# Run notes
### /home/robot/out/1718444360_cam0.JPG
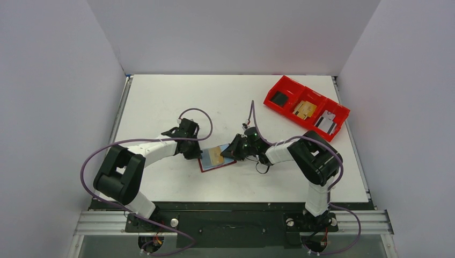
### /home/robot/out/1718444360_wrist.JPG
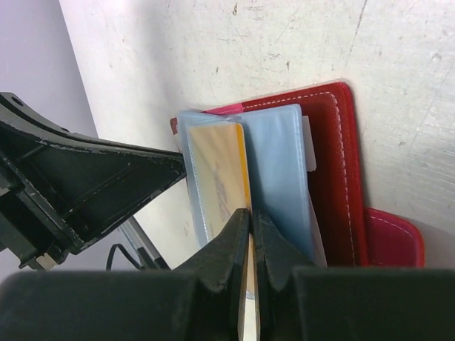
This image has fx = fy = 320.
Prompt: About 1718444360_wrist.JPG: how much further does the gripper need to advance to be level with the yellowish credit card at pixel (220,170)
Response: 3cm in the pointing direction.

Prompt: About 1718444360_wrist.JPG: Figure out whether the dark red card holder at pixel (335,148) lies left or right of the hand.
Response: Right, that's it.

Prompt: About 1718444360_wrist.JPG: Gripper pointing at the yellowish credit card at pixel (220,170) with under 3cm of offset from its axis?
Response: yes

